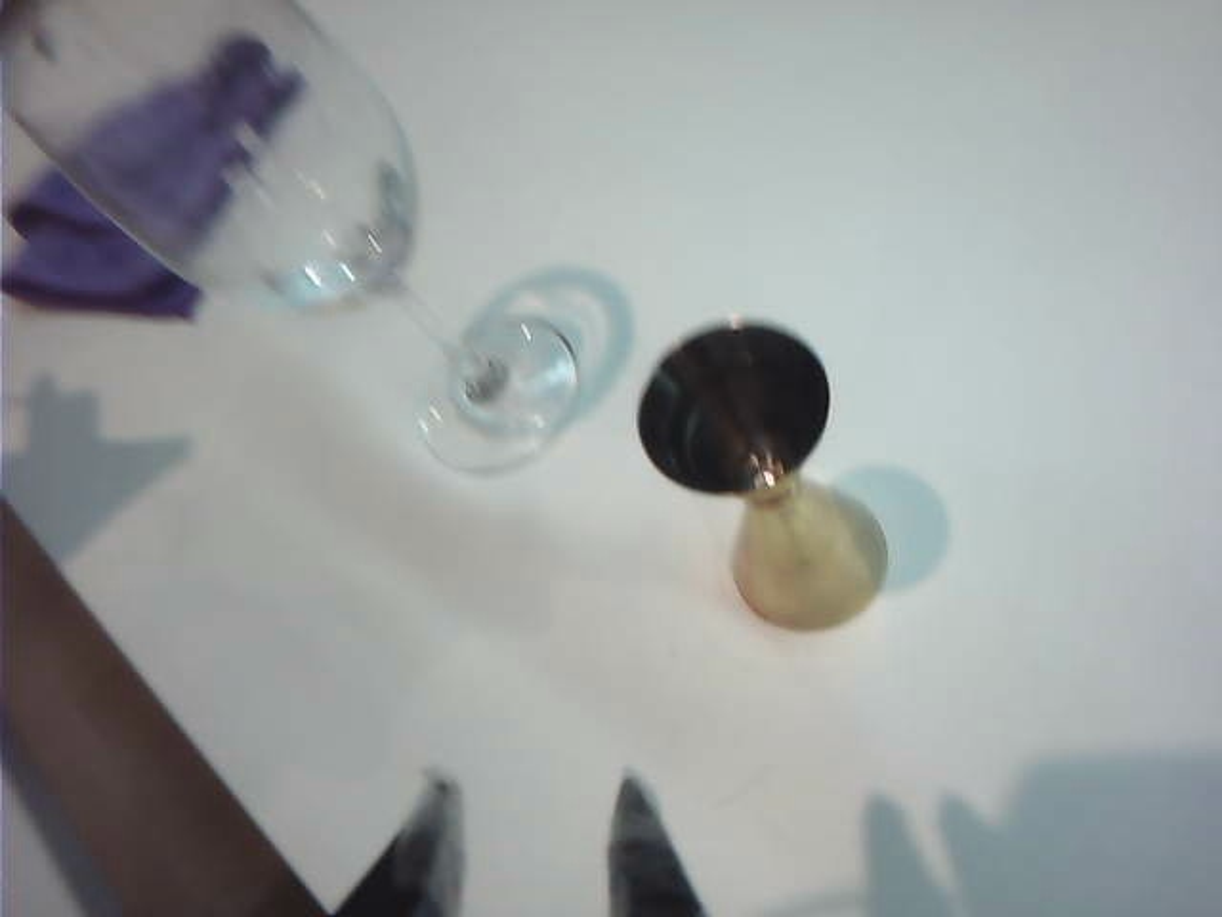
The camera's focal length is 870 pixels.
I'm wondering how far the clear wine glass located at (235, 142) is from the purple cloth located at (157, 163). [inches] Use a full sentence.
The straight-line distance between the purple cloth located at (157, 163) and the clear wine glass located at (235, 142) is 0.7 inches.
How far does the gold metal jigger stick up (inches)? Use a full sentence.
As it sits, the gold metal jigger is 4.8 inches tall.
